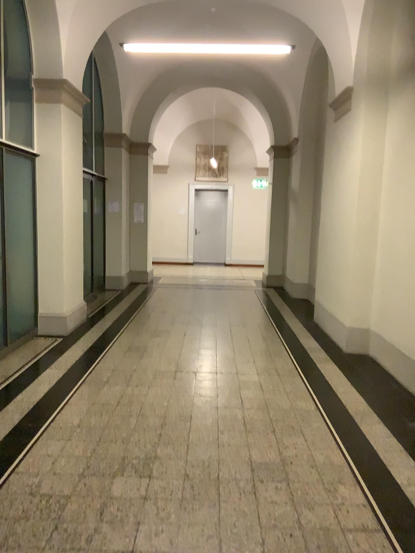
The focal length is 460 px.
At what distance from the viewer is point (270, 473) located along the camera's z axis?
2750mm

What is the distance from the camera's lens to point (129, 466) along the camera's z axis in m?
2.78

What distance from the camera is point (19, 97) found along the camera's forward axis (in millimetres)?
4891

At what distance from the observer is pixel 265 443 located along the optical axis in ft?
10.2

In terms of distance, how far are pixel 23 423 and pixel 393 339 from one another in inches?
136

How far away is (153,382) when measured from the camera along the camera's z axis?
13.5 feet

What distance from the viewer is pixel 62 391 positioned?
12.7ft

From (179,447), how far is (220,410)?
633mm

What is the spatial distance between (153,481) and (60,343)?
2.69 metres

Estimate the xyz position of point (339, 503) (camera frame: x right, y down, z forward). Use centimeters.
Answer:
(71, 125, 248)

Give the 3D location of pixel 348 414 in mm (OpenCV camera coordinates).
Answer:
(1094, 1118, 3582)

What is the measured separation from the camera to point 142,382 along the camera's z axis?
4.12 meters

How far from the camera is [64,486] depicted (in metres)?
2.57

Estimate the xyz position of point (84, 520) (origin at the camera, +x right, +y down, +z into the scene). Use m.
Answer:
(-0.60, 1.23, 2.28)

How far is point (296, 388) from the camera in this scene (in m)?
4.07

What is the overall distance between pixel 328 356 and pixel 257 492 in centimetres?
260

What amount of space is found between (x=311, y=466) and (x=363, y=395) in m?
1.35
